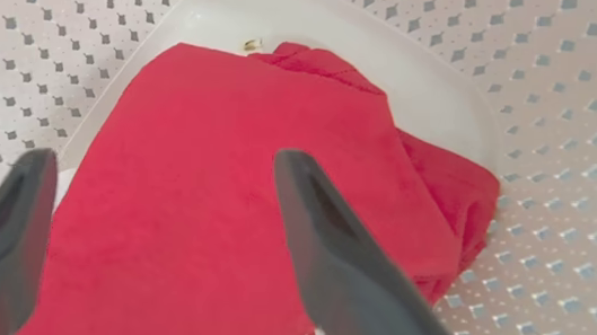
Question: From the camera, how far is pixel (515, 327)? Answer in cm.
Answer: Maybe 22.5 centimeters.

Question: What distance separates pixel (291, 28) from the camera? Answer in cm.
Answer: Its depth is about 29.8 centimeters.

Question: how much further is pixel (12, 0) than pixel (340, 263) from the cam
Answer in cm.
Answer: 10.0 centimeters, approximately.

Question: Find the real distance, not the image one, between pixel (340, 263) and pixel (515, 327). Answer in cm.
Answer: Best guess: 16.6 centimeters.

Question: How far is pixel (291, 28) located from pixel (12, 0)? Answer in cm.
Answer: About 15.5 centimeters, straight-line.

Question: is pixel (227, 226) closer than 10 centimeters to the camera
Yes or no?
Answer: No.

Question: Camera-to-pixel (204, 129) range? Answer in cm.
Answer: Roughly 22.8 centimeters from the viewpoint.

